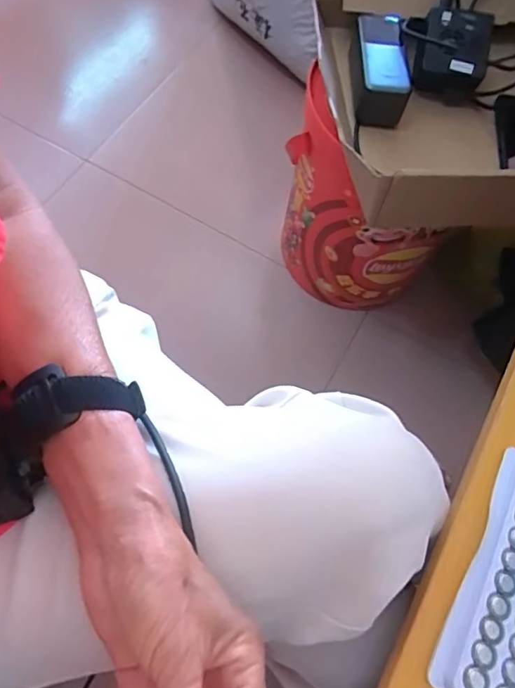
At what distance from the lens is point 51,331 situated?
11.18 inches

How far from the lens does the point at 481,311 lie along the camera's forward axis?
808 mm

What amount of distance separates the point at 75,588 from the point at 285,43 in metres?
0.992

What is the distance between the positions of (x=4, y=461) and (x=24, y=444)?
0.015m

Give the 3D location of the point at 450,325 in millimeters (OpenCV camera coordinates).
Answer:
(306, -32, 835)

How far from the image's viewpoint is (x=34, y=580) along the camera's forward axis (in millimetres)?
298

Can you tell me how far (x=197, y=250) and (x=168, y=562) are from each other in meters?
0.834

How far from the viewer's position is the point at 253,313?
1.063 m

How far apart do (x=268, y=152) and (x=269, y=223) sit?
0.172 metres

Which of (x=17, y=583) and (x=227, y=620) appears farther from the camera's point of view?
(x=17, y=583)

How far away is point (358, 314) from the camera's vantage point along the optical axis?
0.929m

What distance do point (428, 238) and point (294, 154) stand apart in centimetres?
21.8

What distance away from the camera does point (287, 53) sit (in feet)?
3.261

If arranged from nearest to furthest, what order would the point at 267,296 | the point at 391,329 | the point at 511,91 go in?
1. the point at 511,91
2. the point at 391,329
3. the point at 267,296

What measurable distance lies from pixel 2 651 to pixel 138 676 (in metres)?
0.101

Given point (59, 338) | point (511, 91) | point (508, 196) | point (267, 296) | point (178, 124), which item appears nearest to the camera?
point (59, 338)

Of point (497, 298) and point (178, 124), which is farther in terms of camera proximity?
point (178, 124)

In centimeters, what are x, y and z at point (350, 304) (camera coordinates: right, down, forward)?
(15.6, -6.8, 87.5)

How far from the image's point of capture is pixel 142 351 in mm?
407

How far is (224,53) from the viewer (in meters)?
1.142

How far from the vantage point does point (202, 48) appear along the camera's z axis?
1195 millimetres

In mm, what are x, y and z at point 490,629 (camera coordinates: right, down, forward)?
(113, 138, 268)

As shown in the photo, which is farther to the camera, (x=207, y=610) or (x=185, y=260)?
(x=185, y=260)
